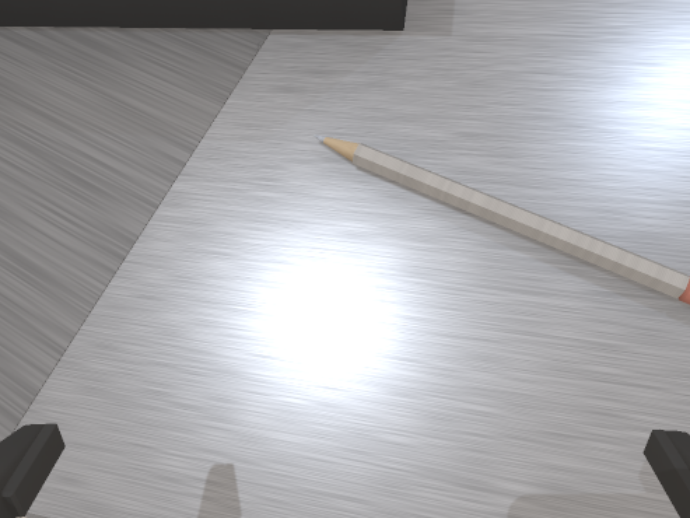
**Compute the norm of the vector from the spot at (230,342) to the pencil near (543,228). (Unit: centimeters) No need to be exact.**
10

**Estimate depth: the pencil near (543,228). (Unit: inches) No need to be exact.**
6

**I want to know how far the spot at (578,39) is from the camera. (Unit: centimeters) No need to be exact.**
17

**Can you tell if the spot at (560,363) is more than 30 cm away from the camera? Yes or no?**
No.

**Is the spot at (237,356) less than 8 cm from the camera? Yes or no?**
No.

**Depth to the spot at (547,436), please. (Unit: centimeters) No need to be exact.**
14

